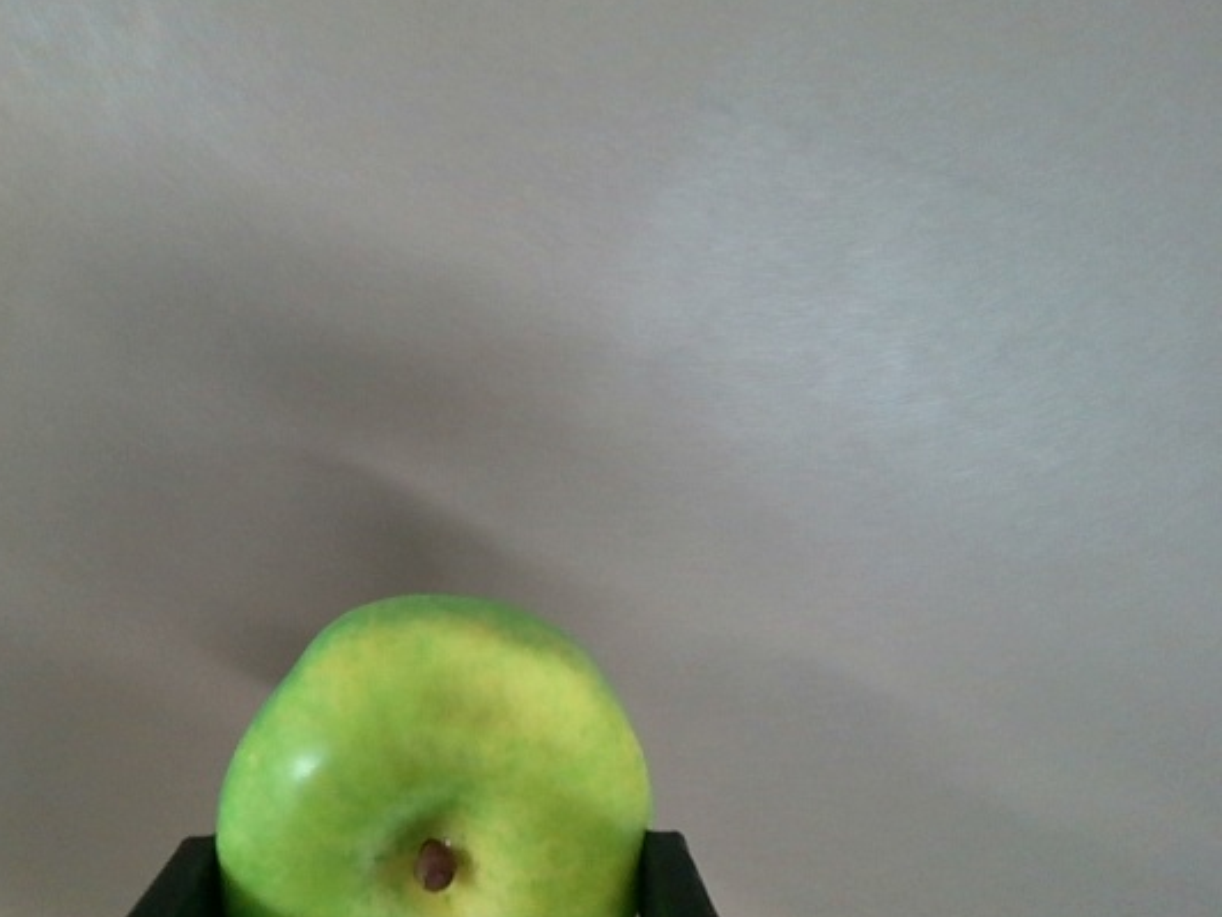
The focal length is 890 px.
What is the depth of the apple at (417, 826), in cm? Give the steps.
Physical span ~ 6.5 cm
Edge pixels: (222, 796), (638, 860)
Span in the image = sqrt((638 - 222)**2 + (860 - 796)**2) = 421 px
Distance from the camera = focal length * physical span / span in the image = 890 * 6.5 / 421 = 13.7 cm
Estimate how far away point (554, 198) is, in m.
0.256
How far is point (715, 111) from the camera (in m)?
0.245
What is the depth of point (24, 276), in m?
0.283
